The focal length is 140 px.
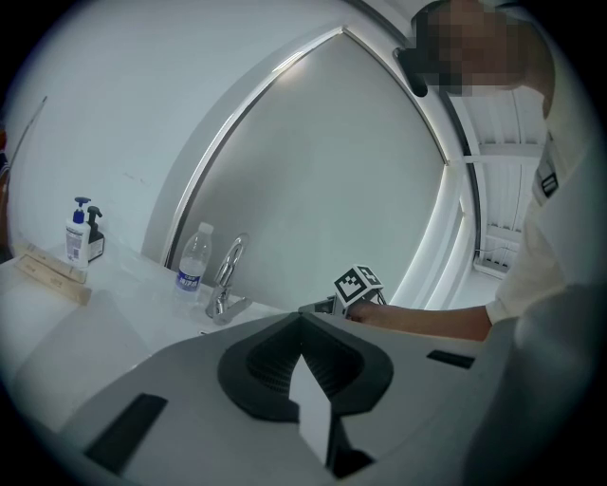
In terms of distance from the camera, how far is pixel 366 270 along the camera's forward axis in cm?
29.1

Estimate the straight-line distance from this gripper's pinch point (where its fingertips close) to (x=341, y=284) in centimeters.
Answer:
18.7

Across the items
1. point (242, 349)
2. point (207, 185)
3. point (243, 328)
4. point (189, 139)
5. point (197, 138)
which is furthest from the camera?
point (207, 185)

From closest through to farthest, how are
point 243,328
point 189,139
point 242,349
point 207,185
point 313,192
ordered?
point 242,349 < point 243,328 < point 189,139 < point 207,185 < point 313,192

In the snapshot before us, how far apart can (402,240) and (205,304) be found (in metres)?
1.22

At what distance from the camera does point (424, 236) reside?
106.8cm

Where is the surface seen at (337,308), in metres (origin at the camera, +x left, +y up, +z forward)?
(-0.071, -0.131, 0.268)

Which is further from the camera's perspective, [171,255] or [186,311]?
[171,255]

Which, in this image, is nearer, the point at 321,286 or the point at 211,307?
the point at 211,307

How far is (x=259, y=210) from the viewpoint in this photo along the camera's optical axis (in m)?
0.57

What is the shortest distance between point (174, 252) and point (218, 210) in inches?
10.85

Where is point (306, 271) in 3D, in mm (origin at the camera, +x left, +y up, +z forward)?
(-26, -145, 722)

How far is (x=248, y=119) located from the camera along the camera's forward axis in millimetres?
459

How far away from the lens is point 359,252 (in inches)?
32.27

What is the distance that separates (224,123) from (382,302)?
743 mm

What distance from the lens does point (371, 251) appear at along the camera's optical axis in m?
0.85

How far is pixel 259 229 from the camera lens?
592 millimetres

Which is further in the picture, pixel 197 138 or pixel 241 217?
pixel 241 217

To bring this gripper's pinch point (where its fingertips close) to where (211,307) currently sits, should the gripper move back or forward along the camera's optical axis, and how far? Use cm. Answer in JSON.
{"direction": "forward", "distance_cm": 20.6}

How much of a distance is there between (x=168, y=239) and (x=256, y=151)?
50.3 cm

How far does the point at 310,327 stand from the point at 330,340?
0.02 meters

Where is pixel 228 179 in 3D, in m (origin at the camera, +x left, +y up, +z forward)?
(0.289, 0.247, 0.501)

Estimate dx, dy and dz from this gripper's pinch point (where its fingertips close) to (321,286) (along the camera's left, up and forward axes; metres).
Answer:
(-0.100, -0.190, 0.668)

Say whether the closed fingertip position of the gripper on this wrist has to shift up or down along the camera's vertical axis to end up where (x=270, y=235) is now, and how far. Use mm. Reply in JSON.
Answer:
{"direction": "up", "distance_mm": 83}

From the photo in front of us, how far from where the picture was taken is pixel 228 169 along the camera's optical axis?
0.49 metres

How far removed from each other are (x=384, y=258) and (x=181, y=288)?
1.08m

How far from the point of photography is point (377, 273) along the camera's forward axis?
3.058 ft
